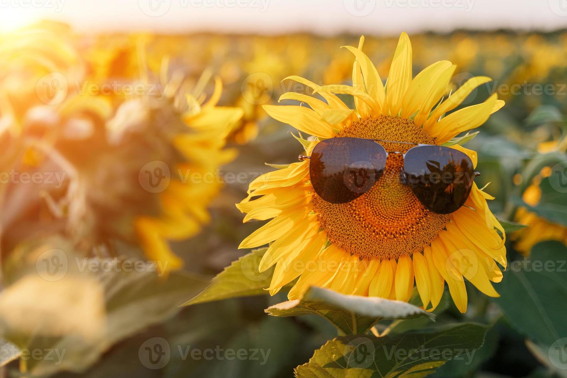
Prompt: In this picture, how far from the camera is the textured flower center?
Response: 494 mm

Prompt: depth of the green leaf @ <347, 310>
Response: 407 mm

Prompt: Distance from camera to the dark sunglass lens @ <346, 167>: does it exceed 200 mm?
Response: Yes

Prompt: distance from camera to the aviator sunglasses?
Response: 473 mm

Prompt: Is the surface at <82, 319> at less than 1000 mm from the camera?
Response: Yes

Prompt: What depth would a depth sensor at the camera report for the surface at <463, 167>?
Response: 455 mm

